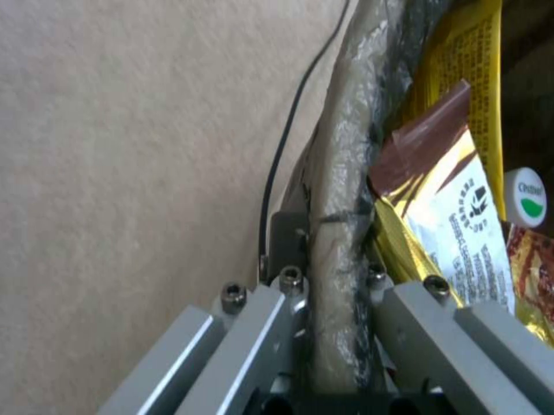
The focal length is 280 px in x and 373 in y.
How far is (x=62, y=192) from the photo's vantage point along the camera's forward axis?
321 mm

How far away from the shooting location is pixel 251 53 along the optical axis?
41.4cm

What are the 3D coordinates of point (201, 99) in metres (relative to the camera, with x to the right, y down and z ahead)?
(-0.099, -0.112, 0.380)

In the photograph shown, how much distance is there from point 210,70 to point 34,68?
0.210 m

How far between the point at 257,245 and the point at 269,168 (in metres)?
0.081

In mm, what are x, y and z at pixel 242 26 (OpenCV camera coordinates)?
(-48, -204, 417)

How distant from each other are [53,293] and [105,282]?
0.050 meters

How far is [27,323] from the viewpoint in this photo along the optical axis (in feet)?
0.948

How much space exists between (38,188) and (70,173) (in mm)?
34

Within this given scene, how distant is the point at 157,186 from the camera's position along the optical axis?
0.345 metres

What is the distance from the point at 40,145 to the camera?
0.325m

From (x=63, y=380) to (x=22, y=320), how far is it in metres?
0.064

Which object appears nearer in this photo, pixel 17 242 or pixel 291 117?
pixel 17 242

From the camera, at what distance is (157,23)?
387 millimetres

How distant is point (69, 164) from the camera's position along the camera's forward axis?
0.328 metres

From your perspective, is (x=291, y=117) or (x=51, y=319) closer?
(x=51, y=319)

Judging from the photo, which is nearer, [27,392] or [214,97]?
[27,392]

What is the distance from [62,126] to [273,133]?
259 millimetres

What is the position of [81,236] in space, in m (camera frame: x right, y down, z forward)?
(-0.218, 0.022, 0.316)

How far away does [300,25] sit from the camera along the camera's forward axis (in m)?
0.444

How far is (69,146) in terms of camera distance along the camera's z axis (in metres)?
0.332
